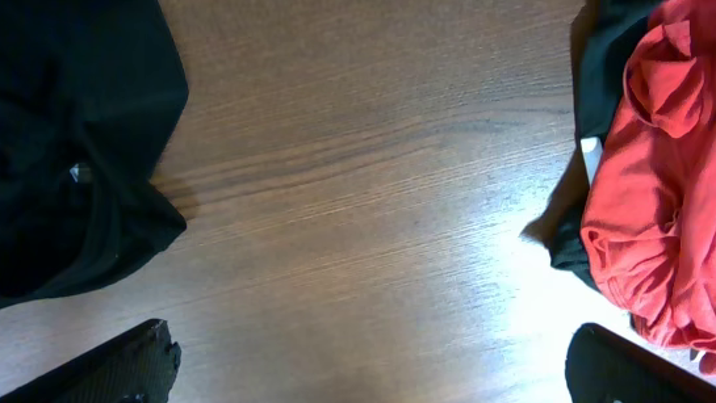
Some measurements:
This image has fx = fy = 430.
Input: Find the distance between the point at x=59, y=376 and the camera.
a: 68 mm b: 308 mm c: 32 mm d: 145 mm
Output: a
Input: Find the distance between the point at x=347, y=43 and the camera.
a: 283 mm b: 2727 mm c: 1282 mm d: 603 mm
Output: a
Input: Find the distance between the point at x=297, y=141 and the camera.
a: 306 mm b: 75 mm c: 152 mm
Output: a
